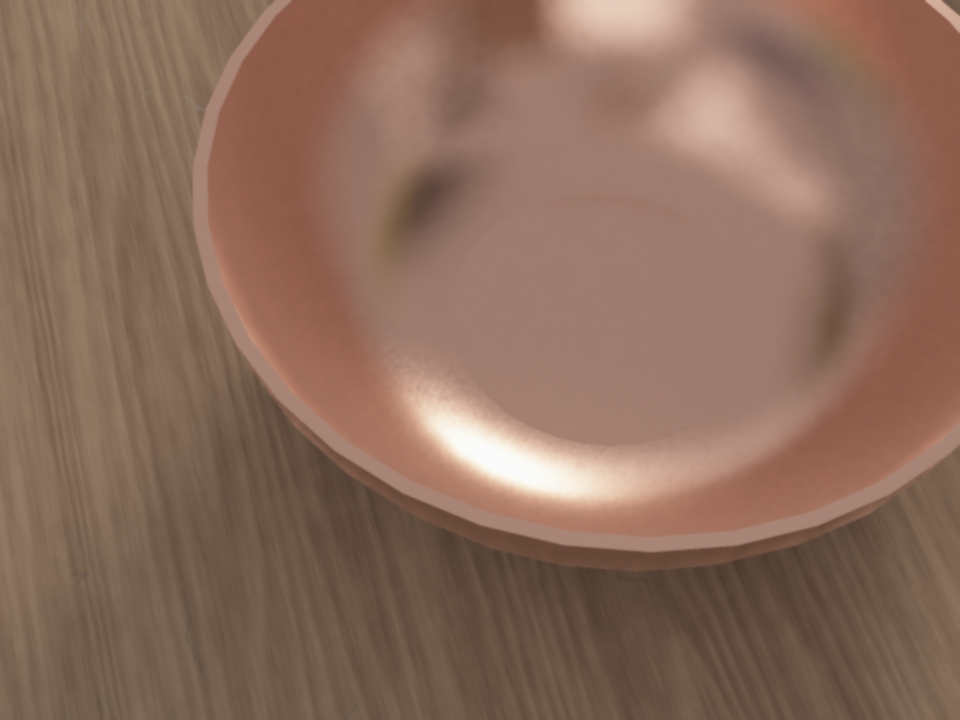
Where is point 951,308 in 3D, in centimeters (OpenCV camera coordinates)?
(10.3, -1.1, 37.7)

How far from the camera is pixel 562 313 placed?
1.327ft

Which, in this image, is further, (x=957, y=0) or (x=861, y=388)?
(x=957, y=0)

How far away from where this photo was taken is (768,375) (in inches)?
15.55

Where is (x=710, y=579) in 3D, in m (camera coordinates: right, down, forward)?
(0.050, 0.047, 0.371)

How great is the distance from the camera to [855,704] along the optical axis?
0.356 meters

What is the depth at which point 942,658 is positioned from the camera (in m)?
0.362

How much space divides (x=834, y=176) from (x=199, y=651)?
186 millimetres

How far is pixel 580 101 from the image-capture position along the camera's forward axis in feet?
1.412

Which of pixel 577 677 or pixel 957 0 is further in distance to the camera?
pixel 957 0

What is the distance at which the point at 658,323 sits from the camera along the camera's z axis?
0.403 meters

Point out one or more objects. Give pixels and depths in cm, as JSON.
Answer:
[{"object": "bowl", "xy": [599, 260], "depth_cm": 41.3}]

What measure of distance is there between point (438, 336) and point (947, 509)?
4.76 inches

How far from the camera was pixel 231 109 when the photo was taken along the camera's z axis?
0.373 meters

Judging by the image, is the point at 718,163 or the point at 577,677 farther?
the point at 718,163

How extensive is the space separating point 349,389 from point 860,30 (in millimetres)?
148

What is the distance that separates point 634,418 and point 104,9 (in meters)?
0.188

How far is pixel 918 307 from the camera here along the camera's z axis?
0.386 m
